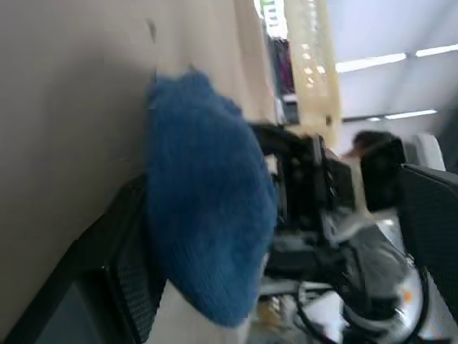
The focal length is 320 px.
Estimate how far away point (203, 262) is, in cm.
7.4
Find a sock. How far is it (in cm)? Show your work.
Position in the image: (208, 222)
Edge pixels: (145, 207), (275, 207)
Size in the image = 275 − 145 = 130 px
True size ≈ 3.3 cm
Distance = focal length × true size ÷ size in the image = 320 × 3.3 ÷ 130 = 8.1 cm
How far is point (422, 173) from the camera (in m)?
0.08
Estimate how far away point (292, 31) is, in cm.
36.9
